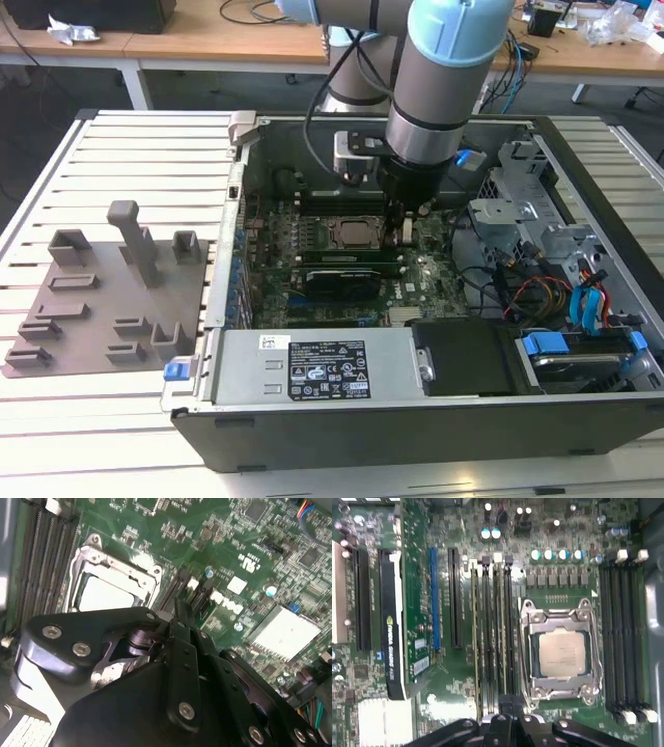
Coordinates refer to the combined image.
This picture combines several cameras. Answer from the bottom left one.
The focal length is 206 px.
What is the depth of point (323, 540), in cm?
15.5
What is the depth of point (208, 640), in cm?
13.0
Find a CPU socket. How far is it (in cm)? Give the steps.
Location: (111, 591)
Edges: (70, 571), (159, 585)
Size in pixels = sqrt((159 - 70)^2 + (585 - 571)^2) = 90 px
Real size ≈ 7.9 cm
Depth = focal length * real size / size in pixels = 206 * 7.9 / 90 = 18.1 cm
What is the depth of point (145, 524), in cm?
15.9
